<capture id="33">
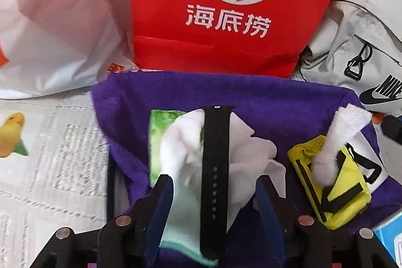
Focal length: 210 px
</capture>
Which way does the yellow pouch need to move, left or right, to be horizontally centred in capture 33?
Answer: left
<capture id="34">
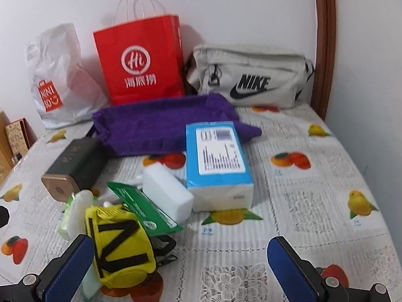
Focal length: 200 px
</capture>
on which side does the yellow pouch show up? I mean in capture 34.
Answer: left
